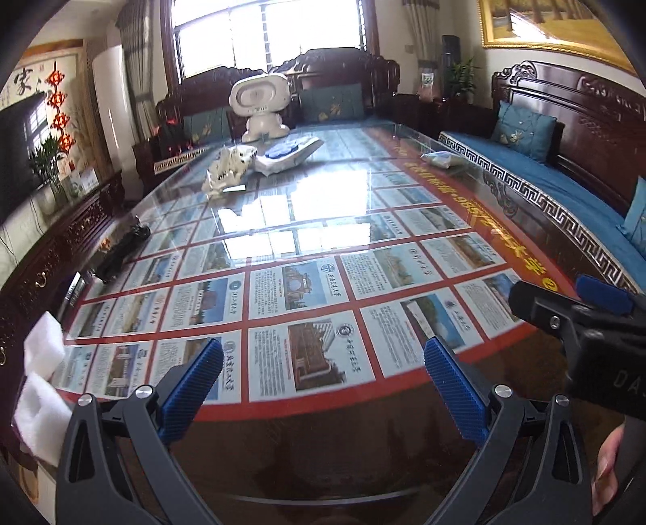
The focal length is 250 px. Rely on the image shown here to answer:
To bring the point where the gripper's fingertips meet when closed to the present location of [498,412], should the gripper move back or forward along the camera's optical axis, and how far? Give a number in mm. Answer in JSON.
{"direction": "back", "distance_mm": 76}

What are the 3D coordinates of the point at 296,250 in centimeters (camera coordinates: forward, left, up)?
(29.7, 3.4, 2.2)

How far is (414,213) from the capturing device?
34.6 centimetres

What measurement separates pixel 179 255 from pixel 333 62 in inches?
81.55

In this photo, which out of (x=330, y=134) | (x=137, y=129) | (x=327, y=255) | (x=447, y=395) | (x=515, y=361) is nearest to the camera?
(x=447, y=395)

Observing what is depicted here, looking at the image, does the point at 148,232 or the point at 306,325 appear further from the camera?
the point at 148,232

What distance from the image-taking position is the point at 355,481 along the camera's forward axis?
0.113m

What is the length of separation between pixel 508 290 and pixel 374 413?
19.4 cm

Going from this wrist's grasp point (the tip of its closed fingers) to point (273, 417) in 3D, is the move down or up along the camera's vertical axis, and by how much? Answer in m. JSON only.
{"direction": "down", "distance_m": 0.071}

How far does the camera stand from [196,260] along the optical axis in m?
0.300

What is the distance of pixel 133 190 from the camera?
61.88 inches

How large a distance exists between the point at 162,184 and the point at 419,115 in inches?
60.50

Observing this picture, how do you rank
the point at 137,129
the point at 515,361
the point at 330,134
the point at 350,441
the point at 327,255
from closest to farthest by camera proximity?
the point at 350,441 < the point at 515,361 < the point at 327,255 < the point at 330,134 < the point at 137,129

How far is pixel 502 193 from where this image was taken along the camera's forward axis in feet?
1.296

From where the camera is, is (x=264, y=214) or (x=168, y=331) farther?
(x=264, y=214)

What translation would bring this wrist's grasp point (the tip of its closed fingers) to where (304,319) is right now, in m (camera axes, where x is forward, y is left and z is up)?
(0.088, 0.017, -0.011)

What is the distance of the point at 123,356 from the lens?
0.185 m

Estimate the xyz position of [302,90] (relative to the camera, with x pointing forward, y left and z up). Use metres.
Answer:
(1.617, 0.172, 1.429)

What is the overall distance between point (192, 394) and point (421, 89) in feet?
7.156

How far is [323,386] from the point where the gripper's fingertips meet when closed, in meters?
0.065

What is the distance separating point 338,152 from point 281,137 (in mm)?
437

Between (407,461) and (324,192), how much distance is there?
0.402 m

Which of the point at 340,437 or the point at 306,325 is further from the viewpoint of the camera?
the point at 306,325

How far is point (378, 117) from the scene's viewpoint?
70.04 inches

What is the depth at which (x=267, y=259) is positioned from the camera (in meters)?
0.288

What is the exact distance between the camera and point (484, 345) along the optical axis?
0.574 feet

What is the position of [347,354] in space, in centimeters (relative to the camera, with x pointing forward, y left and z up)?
(18.8, -1.9, -6.8)
